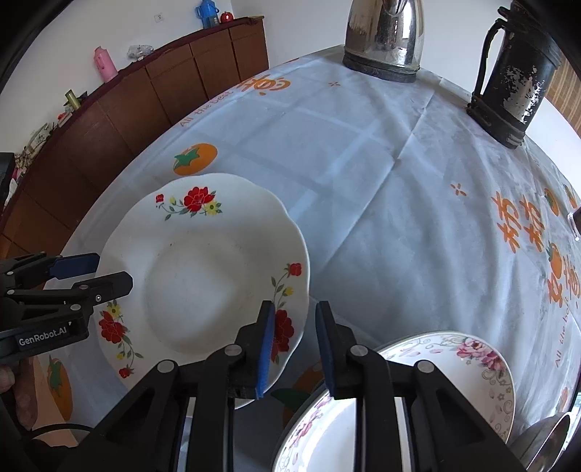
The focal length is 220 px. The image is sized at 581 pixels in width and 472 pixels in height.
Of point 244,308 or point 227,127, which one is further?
point 227,127

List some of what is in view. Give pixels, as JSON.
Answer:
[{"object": "pink-flowered plate", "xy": [454, 381]}, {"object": "steel bowl", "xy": [545, 447]}, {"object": "black thermos", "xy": [516, 73]}, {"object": "steel kettle", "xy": [385, 40]}]

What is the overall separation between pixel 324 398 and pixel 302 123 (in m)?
0.26

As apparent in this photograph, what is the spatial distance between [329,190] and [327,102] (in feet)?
0.53

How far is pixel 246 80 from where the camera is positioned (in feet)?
0.98

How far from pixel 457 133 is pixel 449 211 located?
17.3 centimetres

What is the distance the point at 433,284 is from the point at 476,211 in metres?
0.11

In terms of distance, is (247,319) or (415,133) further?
(415,133)

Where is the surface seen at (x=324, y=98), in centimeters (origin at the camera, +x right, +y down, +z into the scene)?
(4.5, -21.1, 25.7)

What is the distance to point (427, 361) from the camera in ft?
0.21

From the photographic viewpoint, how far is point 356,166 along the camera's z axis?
0.20 m

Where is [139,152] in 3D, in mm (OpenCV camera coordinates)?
(-1215, -776, 1340)

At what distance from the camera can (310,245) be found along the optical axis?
0.17 metres

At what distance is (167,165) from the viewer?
220 millimetres

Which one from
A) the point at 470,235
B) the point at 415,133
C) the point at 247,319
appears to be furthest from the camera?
the point at 415,133

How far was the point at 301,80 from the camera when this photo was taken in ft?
0.95

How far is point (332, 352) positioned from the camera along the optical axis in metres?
0.08

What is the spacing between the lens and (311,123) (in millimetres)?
231
